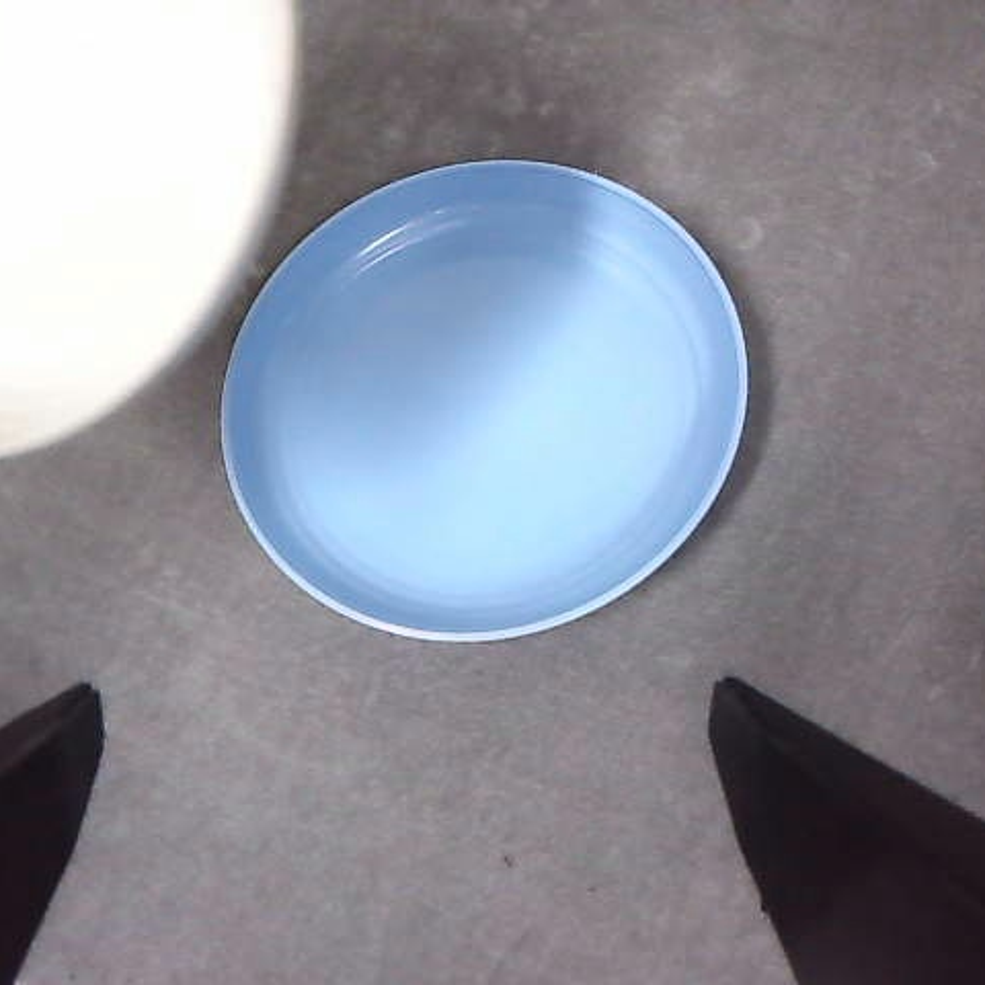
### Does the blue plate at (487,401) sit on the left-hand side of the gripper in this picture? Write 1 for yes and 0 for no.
0

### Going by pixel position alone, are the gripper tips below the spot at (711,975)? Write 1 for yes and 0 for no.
0

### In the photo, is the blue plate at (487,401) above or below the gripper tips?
above

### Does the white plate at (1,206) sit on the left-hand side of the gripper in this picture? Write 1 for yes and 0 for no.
1

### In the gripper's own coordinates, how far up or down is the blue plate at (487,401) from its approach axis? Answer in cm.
down 2.9

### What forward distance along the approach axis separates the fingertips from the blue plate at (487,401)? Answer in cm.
25.5

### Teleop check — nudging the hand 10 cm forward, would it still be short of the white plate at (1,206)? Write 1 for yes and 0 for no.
1

